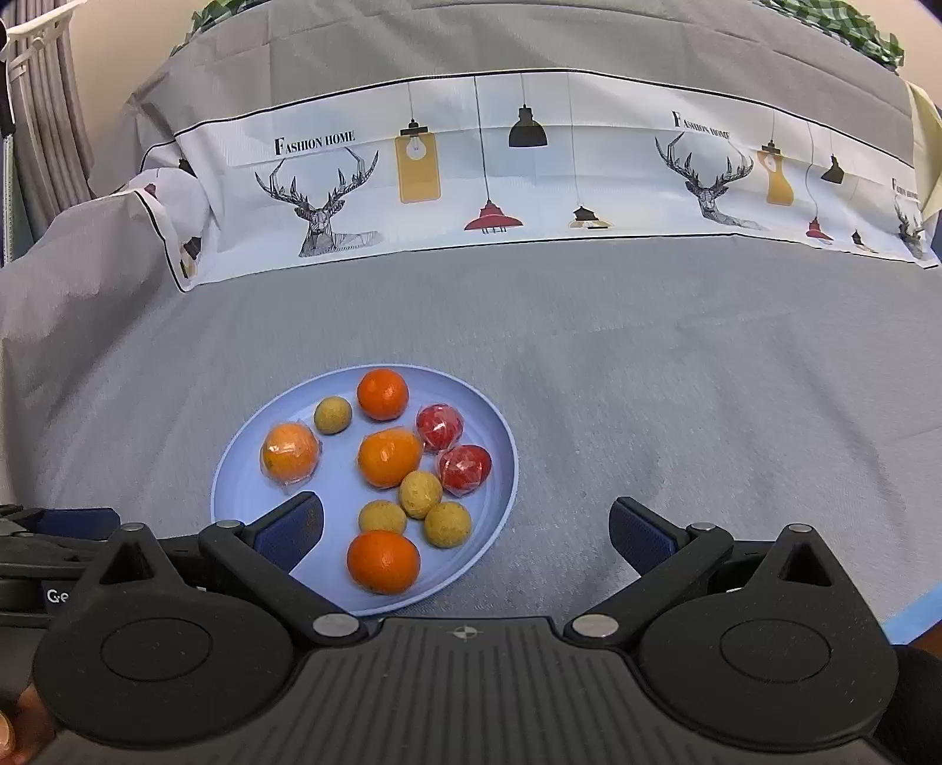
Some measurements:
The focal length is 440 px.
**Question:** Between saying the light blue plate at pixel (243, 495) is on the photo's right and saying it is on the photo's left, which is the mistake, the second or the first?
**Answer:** The first.

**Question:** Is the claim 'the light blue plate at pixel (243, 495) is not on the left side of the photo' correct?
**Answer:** No.

